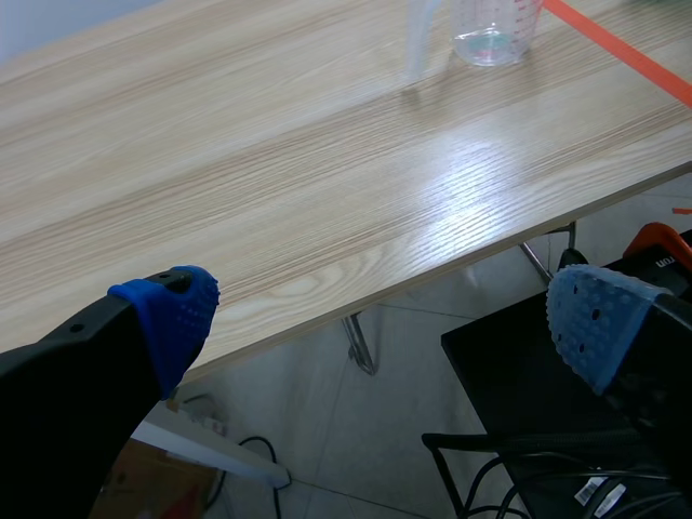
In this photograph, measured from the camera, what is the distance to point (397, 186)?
35.2 cm

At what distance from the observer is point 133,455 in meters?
0.682

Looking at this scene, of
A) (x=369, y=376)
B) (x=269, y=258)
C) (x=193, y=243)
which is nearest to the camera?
(x=269, y=258)

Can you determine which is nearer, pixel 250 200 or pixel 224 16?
pixel 250 200

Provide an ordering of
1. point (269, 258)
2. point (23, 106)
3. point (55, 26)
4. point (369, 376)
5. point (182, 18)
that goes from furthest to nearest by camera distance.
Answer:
point (369, 376)
point (55, 26)
point (182, 18)
point (23, 106)
point (269, 258)

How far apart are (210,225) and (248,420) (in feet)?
2.543

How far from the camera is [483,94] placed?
1.286 ft

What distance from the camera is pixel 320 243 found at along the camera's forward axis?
33.5 cm

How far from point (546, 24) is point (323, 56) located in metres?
0.233

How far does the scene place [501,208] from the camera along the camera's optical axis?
1.058 ft

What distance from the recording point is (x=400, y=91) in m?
0.415

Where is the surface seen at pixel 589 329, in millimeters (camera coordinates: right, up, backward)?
(54, -14, -95)

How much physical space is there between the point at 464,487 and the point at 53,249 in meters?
0.829

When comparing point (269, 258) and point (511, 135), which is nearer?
point (269, 258)

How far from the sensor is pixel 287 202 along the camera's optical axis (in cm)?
36.4

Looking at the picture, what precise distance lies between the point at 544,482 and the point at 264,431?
2.371 feet

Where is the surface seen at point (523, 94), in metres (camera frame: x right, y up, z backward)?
(0.159, 0.157, -0.382)

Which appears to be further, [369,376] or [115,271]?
[369,376]

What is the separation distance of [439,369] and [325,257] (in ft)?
2.449

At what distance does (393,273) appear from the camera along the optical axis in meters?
0.308

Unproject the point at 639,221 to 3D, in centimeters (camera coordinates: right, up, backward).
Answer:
(75.1, 12.1, -108.6)

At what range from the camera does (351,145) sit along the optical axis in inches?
15.27

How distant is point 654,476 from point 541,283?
2.416ft
